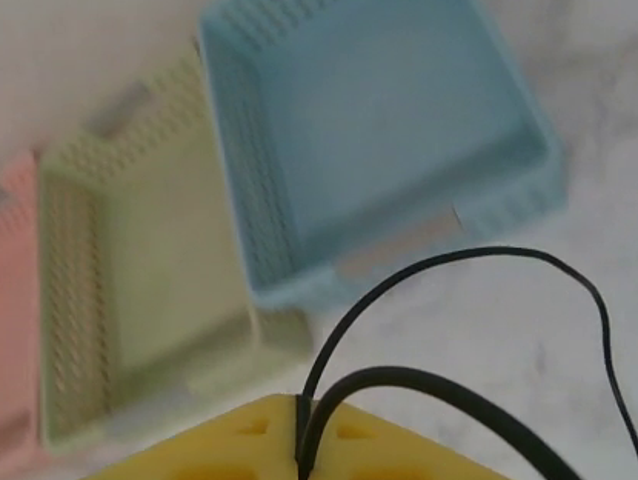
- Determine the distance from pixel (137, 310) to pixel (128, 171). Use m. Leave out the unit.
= 0.148
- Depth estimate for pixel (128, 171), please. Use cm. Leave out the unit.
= 61.7
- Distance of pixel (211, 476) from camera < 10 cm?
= yes
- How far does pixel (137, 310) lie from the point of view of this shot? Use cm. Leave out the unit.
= 56.3
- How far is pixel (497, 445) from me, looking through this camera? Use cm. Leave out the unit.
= 37.6
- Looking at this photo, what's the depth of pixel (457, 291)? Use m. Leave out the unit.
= 0.415
